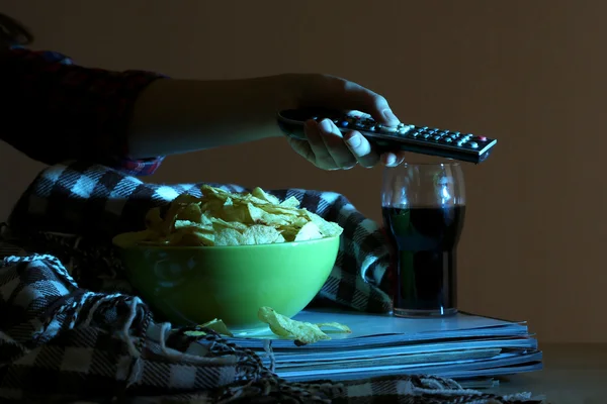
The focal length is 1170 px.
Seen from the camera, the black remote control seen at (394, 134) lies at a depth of 1090 mm.
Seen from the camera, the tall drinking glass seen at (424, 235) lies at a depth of 1088 mm.
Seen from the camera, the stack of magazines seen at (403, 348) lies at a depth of 957 mm.
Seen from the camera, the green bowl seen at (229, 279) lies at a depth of 1013 mm.
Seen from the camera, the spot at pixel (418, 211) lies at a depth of 1089 mm.
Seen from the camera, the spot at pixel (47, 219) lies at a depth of 1170 mm.
